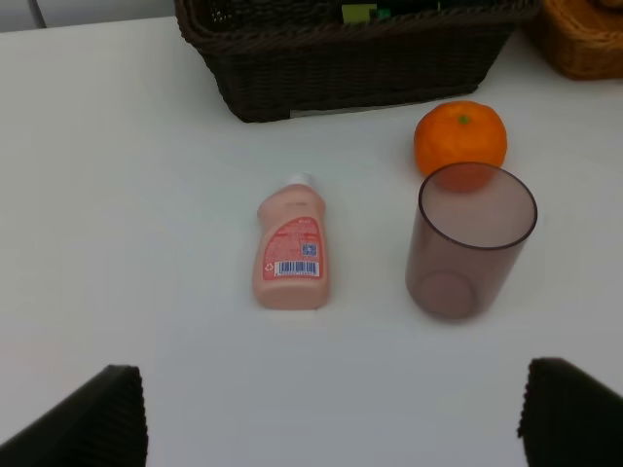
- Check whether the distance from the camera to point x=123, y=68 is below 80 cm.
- yes
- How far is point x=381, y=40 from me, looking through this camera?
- 47.5 cm
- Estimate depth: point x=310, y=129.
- 52.9 cm
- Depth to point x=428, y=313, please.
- 41.8 cm
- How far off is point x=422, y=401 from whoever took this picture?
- 38.0 cm
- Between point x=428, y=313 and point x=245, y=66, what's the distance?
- 23.8 cm
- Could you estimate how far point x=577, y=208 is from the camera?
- 48.0 cm
